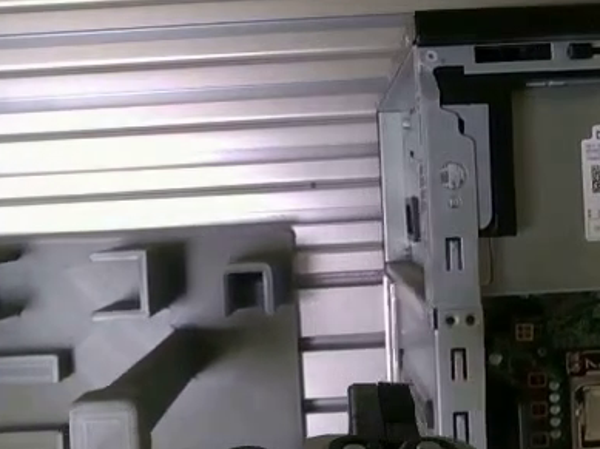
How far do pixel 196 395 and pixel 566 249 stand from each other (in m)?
0.25

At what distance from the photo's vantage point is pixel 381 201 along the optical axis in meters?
0.37

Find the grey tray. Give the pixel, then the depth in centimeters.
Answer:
[252, 366], 37.7 centimeters

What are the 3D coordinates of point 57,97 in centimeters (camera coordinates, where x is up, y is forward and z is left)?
(7.8, 38.3, 15.0)

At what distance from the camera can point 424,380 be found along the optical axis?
235mm

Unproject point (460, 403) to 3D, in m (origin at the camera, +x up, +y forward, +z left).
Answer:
(-0.061, 0.207, -0.055)

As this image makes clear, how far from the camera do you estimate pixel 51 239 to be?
380mm

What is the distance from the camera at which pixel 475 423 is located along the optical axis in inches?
8.13

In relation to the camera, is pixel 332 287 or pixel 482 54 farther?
pixel 332 287

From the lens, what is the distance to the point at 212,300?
0.38 meters

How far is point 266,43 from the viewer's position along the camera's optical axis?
0.38 m

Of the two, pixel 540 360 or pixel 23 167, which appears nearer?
pixel 540 360

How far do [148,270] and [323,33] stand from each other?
17.6cm

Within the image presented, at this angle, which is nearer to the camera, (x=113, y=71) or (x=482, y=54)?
(x=482, y=54)

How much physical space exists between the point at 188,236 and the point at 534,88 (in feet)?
0.75

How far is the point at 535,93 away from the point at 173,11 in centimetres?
24.3

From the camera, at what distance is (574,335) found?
0.36m

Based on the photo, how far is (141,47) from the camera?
0.38 metres
